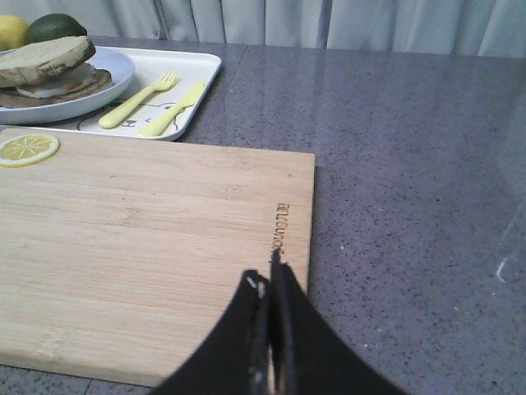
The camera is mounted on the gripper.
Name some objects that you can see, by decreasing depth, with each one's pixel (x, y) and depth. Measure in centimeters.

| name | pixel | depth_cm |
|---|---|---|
| white tray | [149, 64] | 62.6 |
| yellow fruit | [51, 26] | 58.9 |
| yellow plastic fork | [167, 81] | 56.1 |
| white plate | [122, 68] | 55.7 |
| yellow plastic knife | [157, 127] | 45.4 |
| sandwich | [57, 71] | 44.4 |
| lemon slice | [28, 149] | 39.6 |
| wooden cutting board | [119, 257] | 29.1 |

